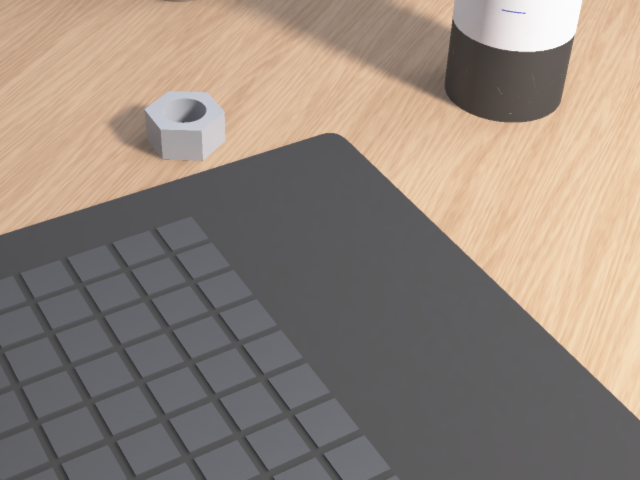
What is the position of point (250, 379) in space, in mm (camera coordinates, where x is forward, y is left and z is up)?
(383, 24, -49)

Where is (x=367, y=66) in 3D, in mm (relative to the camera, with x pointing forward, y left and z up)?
(572, -25, 91)

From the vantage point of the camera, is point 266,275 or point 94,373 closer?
point 94,373

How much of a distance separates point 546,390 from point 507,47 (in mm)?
190

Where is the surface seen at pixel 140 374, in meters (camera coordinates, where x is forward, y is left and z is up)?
(0.383, 0.063, -0.047)

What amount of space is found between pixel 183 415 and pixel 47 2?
33.0 centimetres

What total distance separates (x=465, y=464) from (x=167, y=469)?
9.7 centimetres

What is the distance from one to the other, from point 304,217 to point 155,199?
6.4cm

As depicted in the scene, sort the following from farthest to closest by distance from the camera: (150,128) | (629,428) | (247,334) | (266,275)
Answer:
1. (150,128)
2. (266,275)
3. (247,334)
4. (629,428)

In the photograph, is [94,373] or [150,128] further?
[150,128]

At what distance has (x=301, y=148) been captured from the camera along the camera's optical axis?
19.39 inches

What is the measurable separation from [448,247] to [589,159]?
11.1 cm

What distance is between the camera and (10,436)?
1.181 feet

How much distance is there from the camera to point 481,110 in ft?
1.757

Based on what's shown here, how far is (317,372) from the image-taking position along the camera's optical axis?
38.8 cm

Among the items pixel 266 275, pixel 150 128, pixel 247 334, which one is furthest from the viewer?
pixel 150 128

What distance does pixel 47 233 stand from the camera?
0.441 m

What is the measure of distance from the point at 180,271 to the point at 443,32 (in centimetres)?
24.9

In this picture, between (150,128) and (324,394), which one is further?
(150,128)

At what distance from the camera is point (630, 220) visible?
1.573 ft

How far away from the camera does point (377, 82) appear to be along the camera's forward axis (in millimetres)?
560

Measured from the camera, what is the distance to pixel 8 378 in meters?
0.381

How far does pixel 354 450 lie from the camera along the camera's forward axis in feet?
1.181
